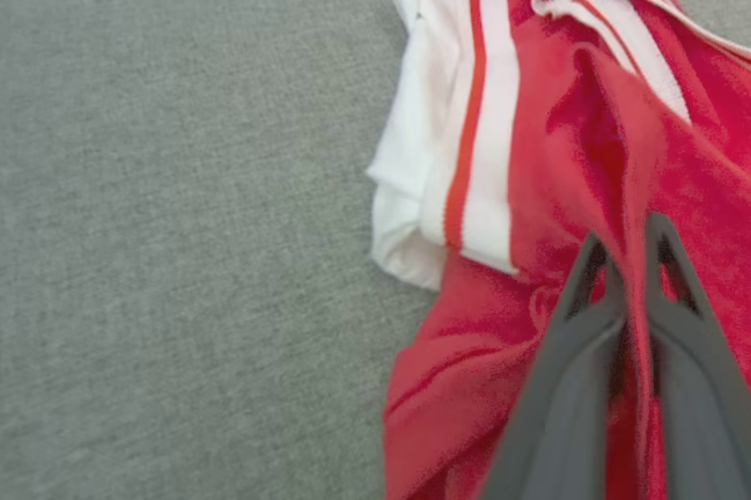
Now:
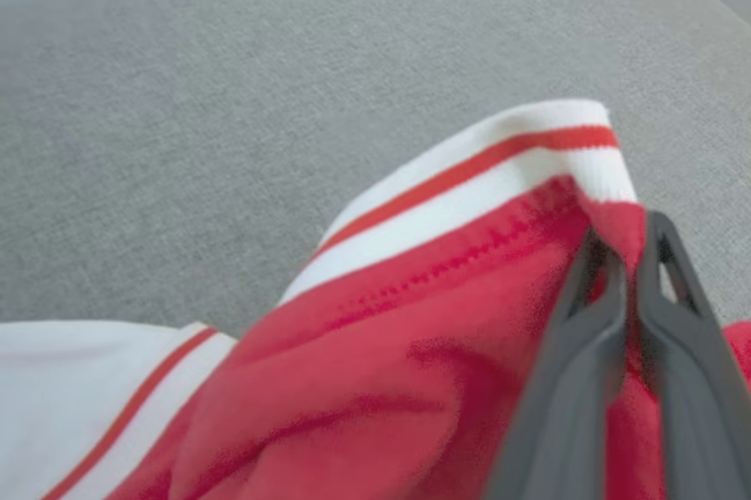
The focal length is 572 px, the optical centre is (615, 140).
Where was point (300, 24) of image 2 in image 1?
out of view
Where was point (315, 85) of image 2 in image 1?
out of view
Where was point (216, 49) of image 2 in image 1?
out of view
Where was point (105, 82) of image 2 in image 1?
out of view
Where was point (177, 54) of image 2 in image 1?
out of view
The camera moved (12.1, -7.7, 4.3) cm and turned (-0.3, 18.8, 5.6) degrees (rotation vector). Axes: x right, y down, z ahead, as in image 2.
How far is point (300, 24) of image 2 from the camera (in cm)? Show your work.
Match in image 1: out of view, so can't triangulate
Depth by eye ≈ 27.9 cm
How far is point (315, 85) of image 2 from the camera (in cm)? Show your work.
Match in image 1: out of view, so can't triangulate
Depth by eye ≈ 25.0 cm
